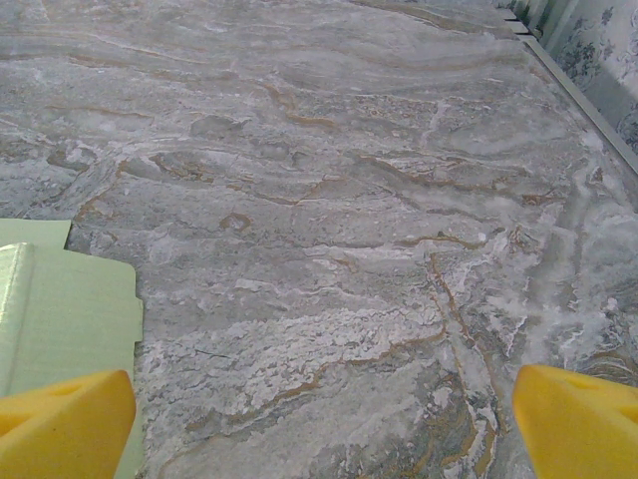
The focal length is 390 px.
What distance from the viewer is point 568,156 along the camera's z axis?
0.24 m

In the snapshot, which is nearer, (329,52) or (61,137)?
(61,137)

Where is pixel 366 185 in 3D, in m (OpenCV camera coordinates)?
(0.025, -0.030, 0.214)

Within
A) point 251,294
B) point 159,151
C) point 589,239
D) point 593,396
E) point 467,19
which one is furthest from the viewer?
point 467,19

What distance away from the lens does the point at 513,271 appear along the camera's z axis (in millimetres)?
185

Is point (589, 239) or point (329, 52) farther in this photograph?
point (329, 52)

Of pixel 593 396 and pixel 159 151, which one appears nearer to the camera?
pixel 593 396

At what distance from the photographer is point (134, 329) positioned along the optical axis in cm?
15.7

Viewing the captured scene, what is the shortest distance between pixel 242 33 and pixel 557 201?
261 millimetres

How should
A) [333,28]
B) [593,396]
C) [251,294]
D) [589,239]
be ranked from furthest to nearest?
[333,28] → [589,239] → [251,294] → [593,396]

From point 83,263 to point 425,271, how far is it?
15.0 centimetres

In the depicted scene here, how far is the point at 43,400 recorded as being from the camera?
7.6cm

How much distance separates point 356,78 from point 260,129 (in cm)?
9.0

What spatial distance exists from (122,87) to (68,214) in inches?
4.37

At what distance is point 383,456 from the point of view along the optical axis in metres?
0.14

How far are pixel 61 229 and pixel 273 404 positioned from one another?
13.2 centimetres

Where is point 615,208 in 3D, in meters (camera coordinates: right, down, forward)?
(0.165, -0.018, 0.215)

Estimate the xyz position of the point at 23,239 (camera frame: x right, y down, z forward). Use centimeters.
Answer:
(-13.9, 0.0, 18.0)

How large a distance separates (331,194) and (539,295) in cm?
11.2

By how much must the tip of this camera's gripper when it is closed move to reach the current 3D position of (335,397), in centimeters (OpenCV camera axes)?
(0.5, 2.4, 5.2)

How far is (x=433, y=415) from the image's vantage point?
144 millimetres

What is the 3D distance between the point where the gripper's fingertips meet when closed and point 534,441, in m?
0.05

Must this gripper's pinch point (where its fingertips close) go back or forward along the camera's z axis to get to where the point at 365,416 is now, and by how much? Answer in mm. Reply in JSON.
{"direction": "forward", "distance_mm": 49}

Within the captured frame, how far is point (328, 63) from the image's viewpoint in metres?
0.29

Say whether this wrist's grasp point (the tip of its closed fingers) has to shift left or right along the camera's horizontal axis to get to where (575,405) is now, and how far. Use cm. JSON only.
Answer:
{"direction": "right", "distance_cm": 4.7}

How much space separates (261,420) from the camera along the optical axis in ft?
0.46

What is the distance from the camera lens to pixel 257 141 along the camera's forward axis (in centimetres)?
23.1
